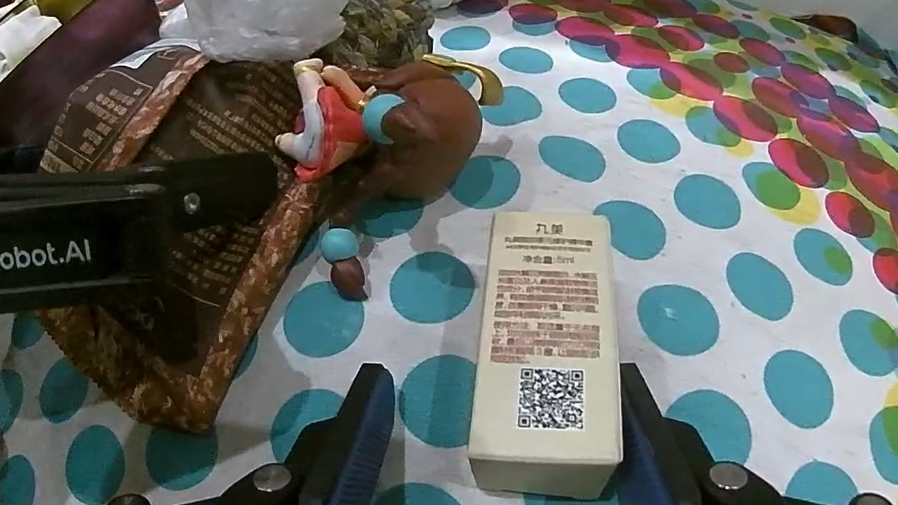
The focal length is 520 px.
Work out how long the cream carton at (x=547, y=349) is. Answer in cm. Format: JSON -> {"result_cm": 6.5}
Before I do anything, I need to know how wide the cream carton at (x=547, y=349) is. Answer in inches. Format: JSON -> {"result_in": 1.1}
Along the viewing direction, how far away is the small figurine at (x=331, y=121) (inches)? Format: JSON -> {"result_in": 5.0}
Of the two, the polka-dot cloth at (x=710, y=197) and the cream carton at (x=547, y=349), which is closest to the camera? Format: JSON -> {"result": "cream carton"}
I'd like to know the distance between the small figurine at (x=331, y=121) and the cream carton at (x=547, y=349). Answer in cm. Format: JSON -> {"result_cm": 7.9}
